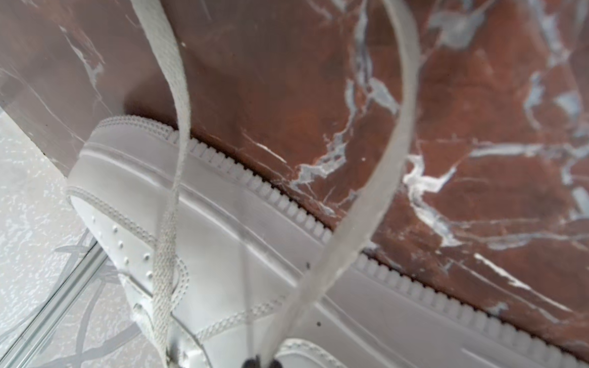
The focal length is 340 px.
In terms of distance to the camera, which is greater: the surface at (479, 183) or the surface at (565, 125)? the surface at (479, 183)
What's the depth of the surface at (563, 242) in this frame? 9.8 centimeters
Looking at this photo, what's the depth of the surface at (111, 14)? 11.7 centimeters
Is the surface at (108, 25) in excess of 27 centimeters from the lens? no
